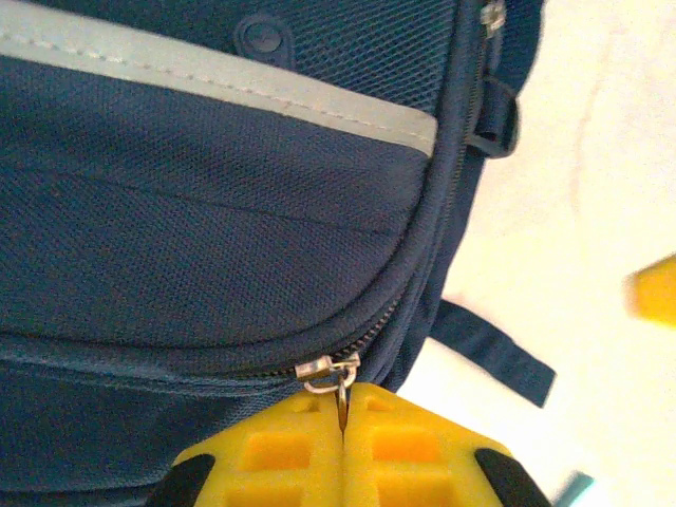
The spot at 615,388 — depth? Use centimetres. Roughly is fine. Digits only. 28
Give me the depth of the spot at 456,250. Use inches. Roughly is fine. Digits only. 9
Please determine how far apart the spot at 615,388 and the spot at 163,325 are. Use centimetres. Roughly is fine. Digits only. 30
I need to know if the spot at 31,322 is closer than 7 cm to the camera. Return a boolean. false
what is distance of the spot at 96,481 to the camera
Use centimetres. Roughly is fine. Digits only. 11
